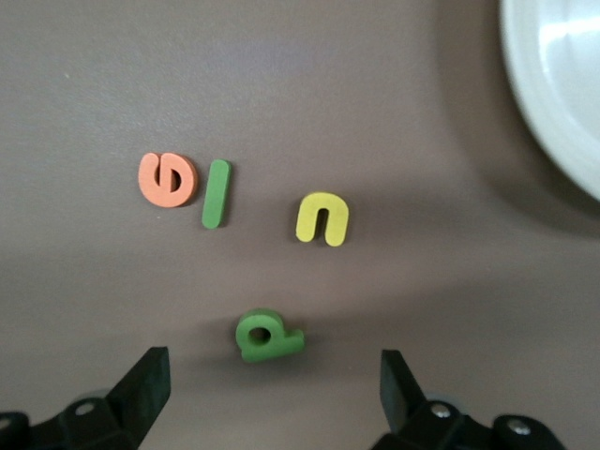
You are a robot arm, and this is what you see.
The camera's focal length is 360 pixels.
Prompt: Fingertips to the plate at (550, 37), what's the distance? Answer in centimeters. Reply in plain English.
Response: It's 18.6 cm.

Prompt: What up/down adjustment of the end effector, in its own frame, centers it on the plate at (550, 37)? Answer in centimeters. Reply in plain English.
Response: It's 14.2 cm up in the gripper's frame.

